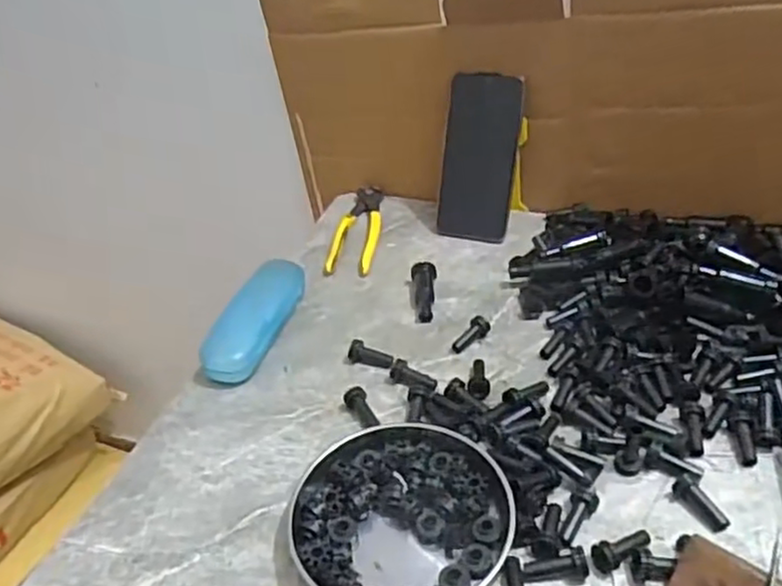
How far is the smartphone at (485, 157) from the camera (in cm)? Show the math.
Opposite edges: (490, 72), (470, 239)
Real size across the line of sight: about 17.3 cm
Apparent size = sqrt((490 - 470)^2 + (239 - 72)^2) = 168 px
Focal length: about 680 px
Depth = focal length * real size / apparent size = 680 * 17.3 / 168 = 70.0 cm
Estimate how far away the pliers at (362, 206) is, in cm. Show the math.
Opposite edges: (357, 190), (333, 272)
Real size across the line of sight: about 9.2 cm
Apparent size = sqrt((357 - 333)^2 + (272 - 190)^2) = 85 px
Depth = focal length * real size / apparent size = 680 * 9.2 / 85 = 73.6 cm
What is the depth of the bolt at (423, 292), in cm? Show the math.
Opposite edges: (423, 261), (423, 323)
Real size across the line of sight: about 5.8 cm
Apparent size = 323 - 261 = 62 px
Depth = focal length * real size / apparent size = 680 * 5.8 / 62 = 63.6 cm
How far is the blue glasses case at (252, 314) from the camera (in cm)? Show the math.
Opposite edges: (290, 260), (212, 381)
Real size across the line of sight: about 12.8 cm
Apparent size = sqrt((290 - 212)^2 + (381 - 260)^2) = 144 px
Depth = focal length * real size / apparent size = 680 * 12.8 / 144 = 60.4 cm
